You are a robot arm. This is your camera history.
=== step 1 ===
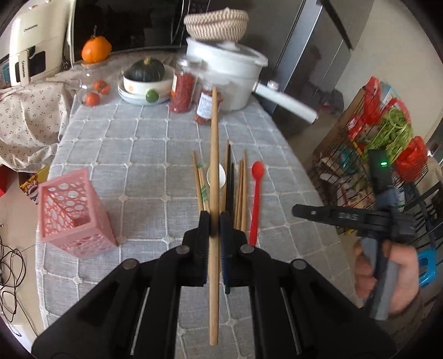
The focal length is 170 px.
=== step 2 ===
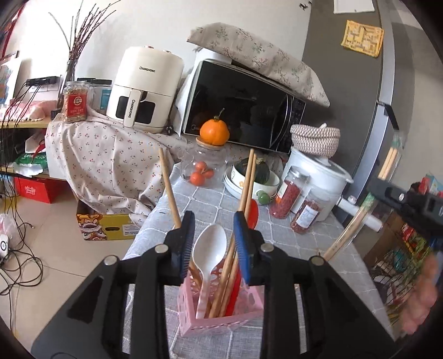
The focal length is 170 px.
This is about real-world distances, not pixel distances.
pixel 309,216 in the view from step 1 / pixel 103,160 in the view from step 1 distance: 36.3 centimetres.
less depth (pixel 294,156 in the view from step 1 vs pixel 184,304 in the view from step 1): Pixel 184,304 in the view from step 1.
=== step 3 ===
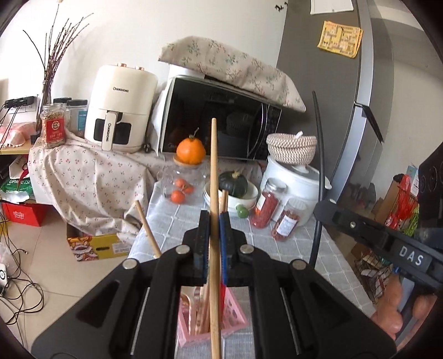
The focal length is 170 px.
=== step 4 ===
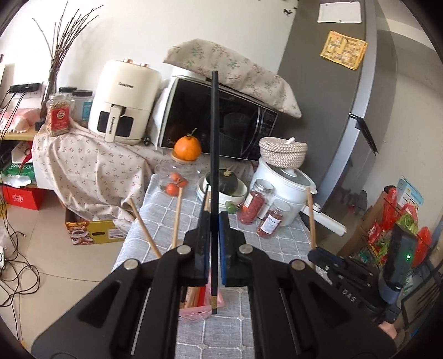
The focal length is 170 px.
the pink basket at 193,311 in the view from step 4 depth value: 17.2 centimetres.
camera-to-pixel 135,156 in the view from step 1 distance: 31.1 centimetres.
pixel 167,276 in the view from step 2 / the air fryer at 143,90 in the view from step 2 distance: 53.6 centimetres.
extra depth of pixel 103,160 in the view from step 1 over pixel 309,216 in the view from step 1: 9.0 centimetres.
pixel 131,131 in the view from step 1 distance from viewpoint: 34.6 centimetres.
